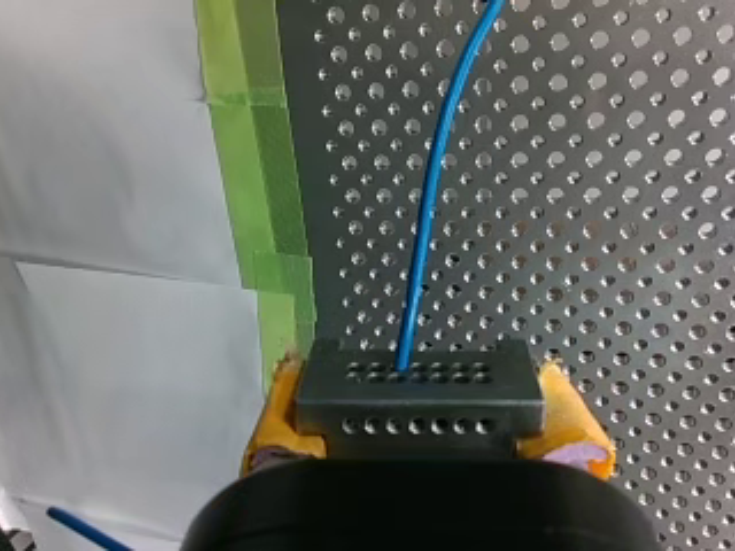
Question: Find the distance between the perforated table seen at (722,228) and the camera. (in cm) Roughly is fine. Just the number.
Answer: 36

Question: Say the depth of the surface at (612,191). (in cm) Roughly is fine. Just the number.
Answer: 37

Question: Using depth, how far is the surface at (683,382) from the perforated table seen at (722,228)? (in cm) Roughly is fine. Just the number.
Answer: 10

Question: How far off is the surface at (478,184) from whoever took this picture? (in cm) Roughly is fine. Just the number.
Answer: 39

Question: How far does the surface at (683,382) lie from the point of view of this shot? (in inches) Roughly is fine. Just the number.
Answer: 16

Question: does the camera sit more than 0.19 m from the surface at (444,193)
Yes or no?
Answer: yes

